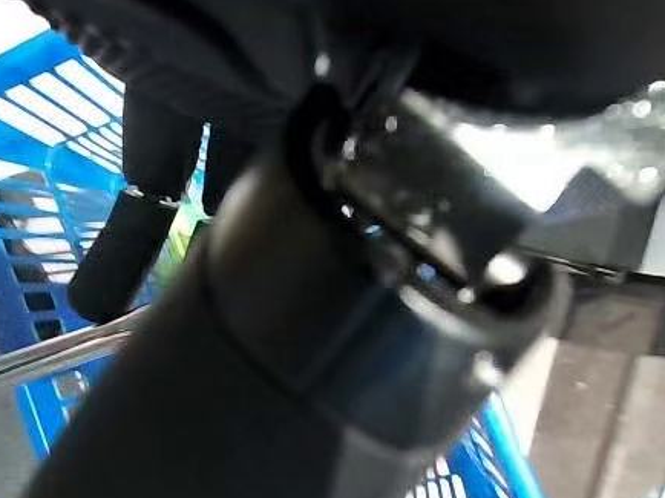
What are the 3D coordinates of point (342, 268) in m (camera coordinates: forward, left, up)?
(0.048, -0.001, -0.002)

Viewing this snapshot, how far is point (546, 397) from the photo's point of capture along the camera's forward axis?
2.579ft

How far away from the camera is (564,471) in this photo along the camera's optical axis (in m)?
0.731

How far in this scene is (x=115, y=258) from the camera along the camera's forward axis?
129mm

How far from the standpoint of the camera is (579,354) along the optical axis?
75.3 cm

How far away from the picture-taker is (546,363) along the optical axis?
793mm

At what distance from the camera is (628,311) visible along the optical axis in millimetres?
700

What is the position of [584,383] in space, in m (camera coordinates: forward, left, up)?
(0.735, -0.412, -0.220)

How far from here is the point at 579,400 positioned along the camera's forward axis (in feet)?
2.407

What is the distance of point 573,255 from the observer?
1.895ft

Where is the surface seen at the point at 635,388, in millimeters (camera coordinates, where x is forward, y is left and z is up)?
(671, -452, -208)

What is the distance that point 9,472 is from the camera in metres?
0.450
